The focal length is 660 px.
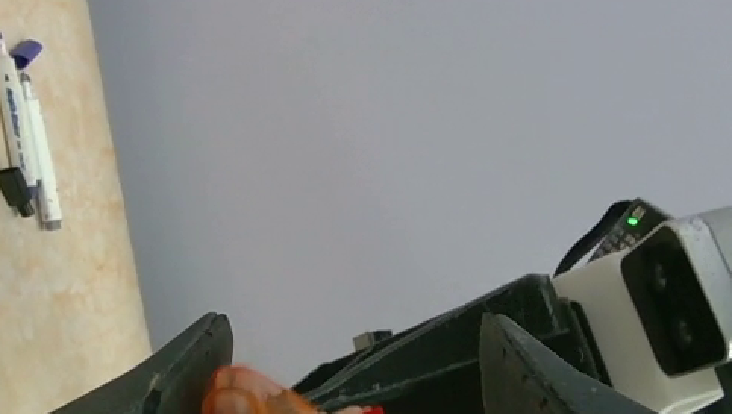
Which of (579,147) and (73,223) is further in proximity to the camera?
(579,147)

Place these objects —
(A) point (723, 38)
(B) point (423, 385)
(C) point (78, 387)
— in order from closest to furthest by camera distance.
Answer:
1. (B) point (423, 385)
2. (C) point (78, 387)
3. (A) point (723, 38)

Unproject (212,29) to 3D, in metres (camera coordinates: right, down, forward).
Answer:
(-0.162, -0.187, 0.700)

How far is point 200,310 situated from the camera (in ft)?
2.31

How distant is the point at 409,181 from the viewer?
70.3cm

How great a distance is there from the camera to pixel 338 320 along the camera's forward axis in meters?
0.71

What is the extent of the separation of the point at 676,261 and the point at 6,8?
1.536ft

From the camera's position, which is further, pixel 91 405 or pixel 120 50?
pixel 120 50

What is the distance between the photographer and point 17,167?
1.379 ft

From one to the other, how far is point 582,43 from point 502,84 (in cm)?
9.3

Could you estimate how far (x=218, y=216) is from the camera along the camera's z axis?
704 millimetres

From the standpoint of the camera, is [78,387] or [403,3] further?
[403,3]

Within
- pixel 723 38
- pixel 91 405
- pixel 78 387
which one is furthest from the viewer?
pixel 723 38

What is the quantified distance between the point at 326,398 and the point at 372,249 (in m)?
0.50

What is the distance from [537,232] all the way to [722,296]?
0.53 metres

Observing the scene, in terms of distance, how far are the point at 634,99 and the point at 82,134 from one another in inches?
21.46

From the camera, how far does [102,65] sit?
2.294 feet

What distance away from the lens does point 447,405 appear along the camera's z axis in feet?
0.75

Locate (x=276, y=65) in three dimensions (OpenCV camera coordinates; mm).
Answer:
(-95, -148, 701)

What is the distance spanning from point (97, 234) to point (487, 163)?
1.289ft

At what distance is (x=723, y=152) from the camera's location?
697mm

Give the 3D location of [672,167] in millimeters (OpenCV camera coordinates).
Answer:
(323, -41, 698)

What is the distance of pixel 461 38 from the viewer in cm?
69.9
